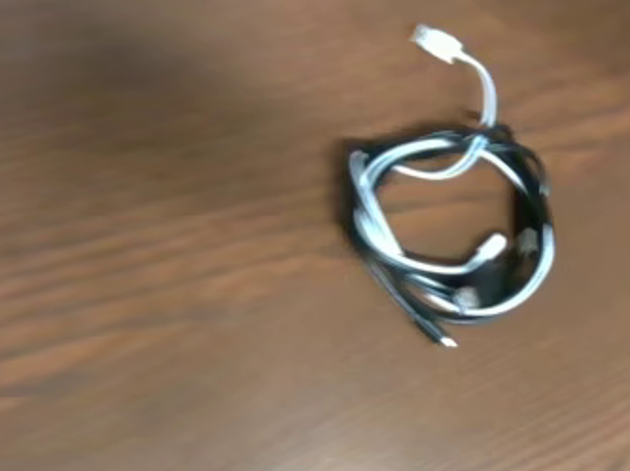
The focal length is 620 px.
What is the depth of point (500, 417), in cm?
36.9
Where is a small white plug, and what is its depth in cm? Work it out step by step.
Position in the image: (445, 48)
Opposite edges: (414, 31), (460, 54)
Apparent size = sqrt((460 - 414)**2 + (54 - 31)**2) = 51 px
Actual size ~ 3.2 cm
Depth = focal length * actual size / apparent size = 620 * 3.2 / 51 = 38.9 cm
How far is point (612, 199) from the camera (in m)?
0.410
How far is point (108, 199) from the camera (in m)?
0.324
